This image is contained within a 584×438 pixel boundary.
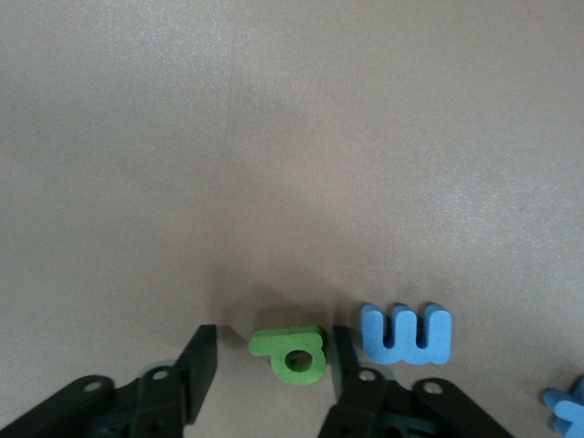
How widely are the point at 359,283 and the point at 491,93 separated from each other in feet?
0.30

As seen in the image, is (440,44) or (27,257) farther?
(27,257)

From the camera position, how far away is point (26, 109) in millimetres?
147

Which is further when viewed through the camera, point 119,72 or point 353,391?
point 119,72

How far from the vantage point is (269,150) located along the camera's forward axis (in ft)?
0.47

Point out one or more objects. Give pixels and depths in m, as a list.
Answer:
- small green letter [289, 352]: 0.157 m
- blue letter [407, 334]: 0.146 m

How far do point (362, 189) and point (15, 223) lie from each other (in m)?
0.15

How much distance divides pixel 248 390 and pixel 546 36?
0.619 feet

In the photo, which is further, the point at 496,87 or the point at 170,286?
the point at 170,286

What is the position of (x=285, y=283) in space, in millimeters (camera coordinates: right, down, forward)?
(-4, 26, 153)

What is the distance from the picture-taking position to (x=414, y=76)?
13.6 cm

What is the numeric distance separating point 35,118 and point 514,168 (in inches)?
7.79

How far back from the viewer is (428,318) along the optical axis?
14.6 cm

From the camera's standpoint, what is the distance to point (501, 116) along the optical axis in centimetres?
13.6

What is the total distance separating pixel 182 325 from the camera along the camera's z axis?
0.16 m

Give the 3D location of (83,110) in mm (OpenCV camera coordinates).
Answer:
(-88, -47, 146)

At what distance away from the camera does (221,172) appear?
0.480ft

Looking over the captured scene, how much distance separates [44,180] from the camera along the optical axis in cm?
15.2
